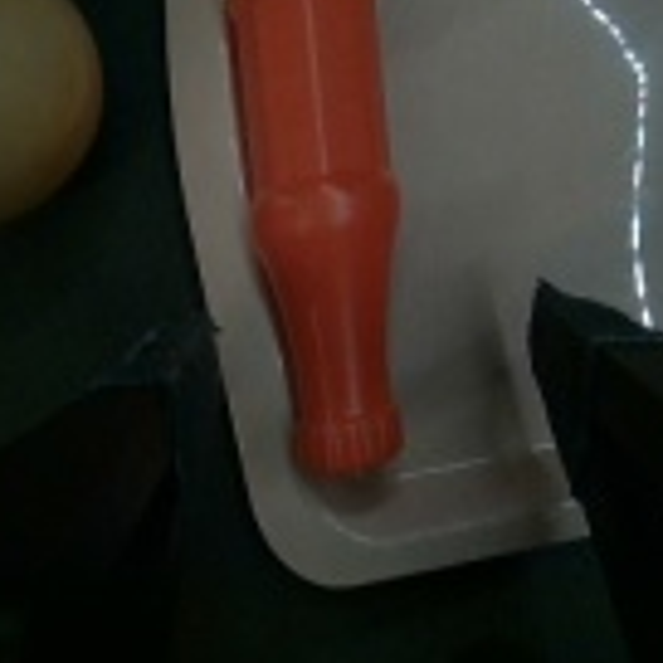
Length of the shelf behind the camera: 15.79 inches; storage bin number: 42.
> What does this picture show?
A red plastic object with a narrowed, ridged end lies on a pale, shiny tray over a dark surface, with dark gripper jaws on either side and part of a yellowish rounded object at the top left.
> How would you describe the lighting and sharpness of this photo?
The photo is dimly lit and rather soft and blurry.
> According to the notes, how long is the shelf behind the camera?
The shelf behind the camera is 15.79 inches long.
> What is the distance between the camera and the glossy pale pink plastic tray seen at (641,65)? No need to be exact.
166 mm.
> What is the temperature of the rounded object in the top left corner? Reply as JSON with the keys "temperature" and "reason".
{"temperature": null, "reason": "A photo can't show how warm or cold the object is, so I can't tell."}
